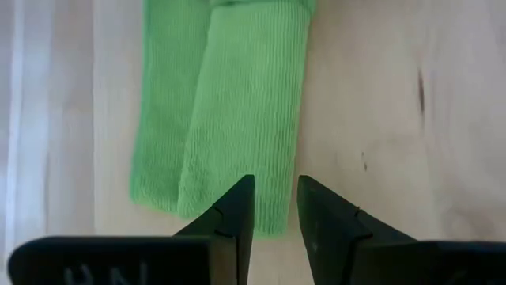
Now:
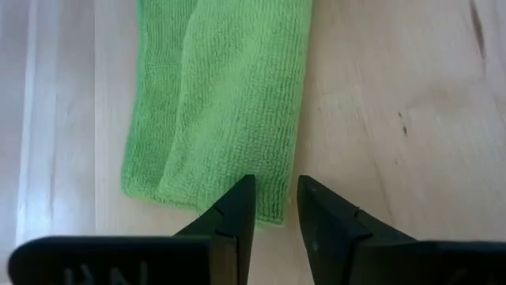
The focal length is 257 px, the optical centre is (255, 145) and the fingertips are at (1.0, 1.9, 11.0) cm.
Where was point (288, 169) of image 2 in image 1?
[286, 187]
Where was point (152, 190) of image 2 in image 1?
[160, 201]
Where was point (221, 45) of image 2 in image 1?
[234, 85]
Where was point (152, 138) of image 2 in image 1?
[159, 153]
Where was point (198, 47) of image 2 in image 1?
[214, 85]
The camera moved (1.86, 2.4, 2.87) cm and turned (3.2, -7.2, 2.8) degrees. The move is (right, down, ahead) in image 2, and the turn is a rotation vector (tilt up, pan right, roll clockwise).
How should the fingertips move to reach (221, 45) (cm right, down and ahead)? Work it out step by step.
In image 1: (234, 85)
Lens distortion: small
With the camera's turn undone = (234, 85) rotated by (-3.2, 7.2, -2.8) degrees = (264, 100)
Parallax in y = 100 - 45 = 55 px
Pixels from centre = 100 - 145 = -45 px
Depth = (focal length * move down - pixels from centre * move ahead) / parallax = (257 * 2.4 - (-45) * 2.87) / 55 = (616.8 - (-129.15)) / 55 = 745.95 / 55 = 13.6 cm
Right of the camera = (x - centre x) * depth / focal length = (221 - 255) * 13.6 / 257 = -1.8 cm
Down from the camera = (y - centre y) * depth / focal length = (45 - 145) * 13.6 / 257 = -5.3 cm
Offset = (right, down, depth) - fingertips = (-1.8, -5.3, 13.6) - (1.0, 1.9, 11.0) = (-2.8, -7.2, 2.6) cm
Would closing now pinch that exact spot? no
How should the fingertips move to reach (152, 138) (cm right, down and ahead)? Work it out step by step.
In image 1: (159, 153)
Lens distortion: small
With the camera's turn undone = (159, 153) rotated by (-3.2, 7.2, -2.8) degrees = (195, 171)
Parallax in x = 195 - 152 = 43 px
Pixels from centre = 195 - 255 = -60 px
Depth = (focal length * move right - pixels from centre * move ahead) / parallax = (257 * 1.86 - (-60) * 2.87) / 43 = (478.02 - (-172.2)) / 43 = 650.22 / 43 = 15.1 cm
Right of the camera = (x - centre x) * depth / focal length = (152 - 255) * 15.1 / 257 = -6.1 cm
Down from the camera = (y - centre y) * depth / focal length = (138 - 145) * 15.1 / 257 = -0.4 cm
Offset = (right, down, depth) - fingertips = (-6.1, -0.4, 15.1) - (1.0, 1.9, 11.0) = (-7.1, -2.3, 4.1) cm
Would closing now pinch that exact spot? no
